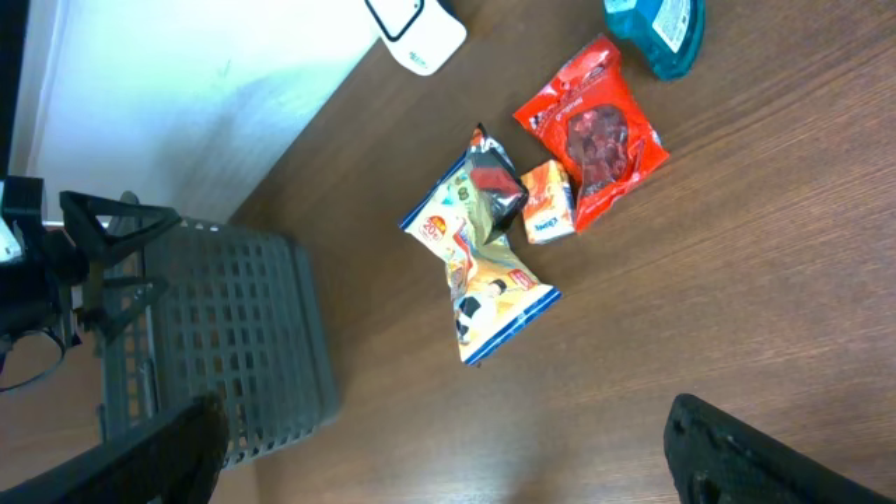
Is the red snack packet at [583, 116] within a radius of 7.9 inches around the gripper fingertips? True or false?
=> False.
